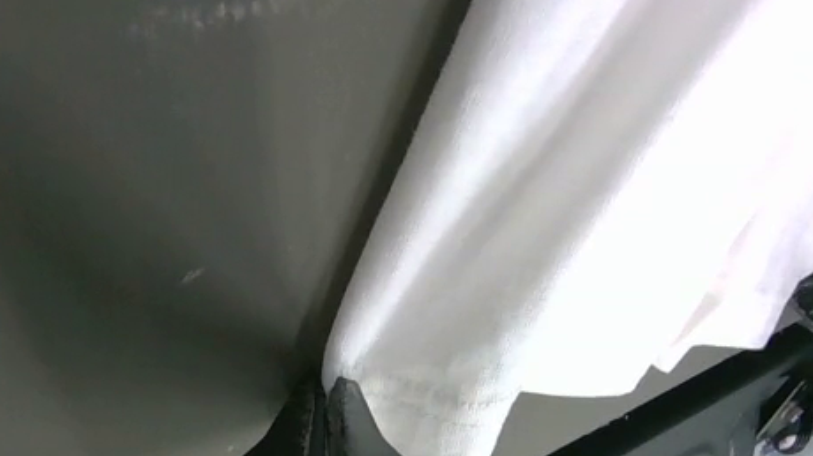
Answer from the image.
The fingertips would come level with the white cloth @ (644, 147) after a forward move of 35 millimeters.
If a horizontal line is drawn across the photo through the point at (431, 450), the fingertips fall above it.
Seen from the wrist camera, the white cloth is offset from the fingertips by 65 millimeters to the right.
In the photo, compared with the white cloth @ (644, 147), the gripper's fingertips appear lower.
